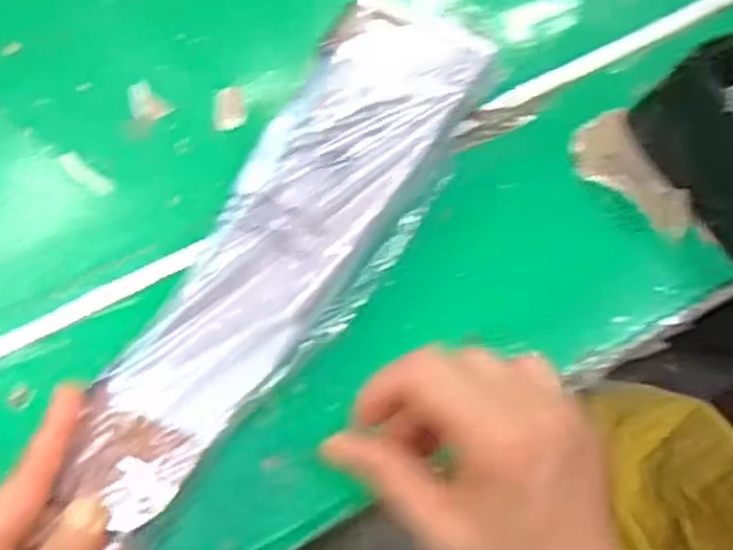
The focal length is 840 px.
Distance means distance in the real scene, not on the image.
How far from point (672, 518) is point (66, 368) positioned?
1.732 ft

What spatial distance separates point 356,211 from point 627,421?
50.9cm

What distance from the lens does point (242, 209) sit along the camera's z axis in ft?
1.30

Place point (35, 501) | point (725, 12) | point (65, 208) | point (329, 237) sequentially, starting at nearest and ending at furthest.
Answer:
point (35, 501)
point (329, 237)
point (65, 208)
point (725, 12)

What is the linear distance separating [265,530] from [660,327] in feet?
0.74

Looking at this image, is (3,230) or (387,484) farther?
(3,230)

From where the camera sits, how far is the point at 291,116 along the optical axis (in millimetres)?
420

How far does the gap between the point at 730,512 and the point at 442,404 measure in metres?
0.43

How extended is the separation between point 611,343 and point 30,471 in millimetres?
291

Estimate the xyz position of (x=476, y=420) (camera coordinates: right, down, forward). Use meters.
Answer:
(0.040, 0.055, 0.324)

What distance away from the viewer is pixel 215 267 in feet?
1.26

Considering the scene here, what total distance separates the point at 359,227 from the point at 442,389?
0.337ft

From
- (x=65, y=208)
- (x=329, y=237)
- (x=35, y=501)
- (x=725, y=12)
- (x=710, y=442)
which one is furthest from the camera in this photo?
(x=710, y=442)

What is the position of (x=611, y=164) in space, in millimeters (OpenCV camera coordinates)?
(136, -62, 497)

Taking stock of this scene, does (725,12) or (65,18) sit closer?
(65,18)

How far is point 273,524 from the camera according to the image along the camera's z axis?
396 millimetres

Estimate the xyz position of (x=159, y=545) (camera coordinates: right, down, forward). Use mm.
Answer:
(-97, 127, 381)

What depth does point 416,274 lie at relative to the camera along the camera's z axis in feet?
1.50

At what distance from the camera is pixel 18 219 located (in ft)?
1.41

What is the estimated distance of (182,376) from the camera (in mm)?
362

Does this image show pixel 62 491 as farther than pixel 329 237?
No

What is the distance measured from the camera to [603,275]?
1.525ft

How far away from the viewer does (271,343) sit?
0.38m
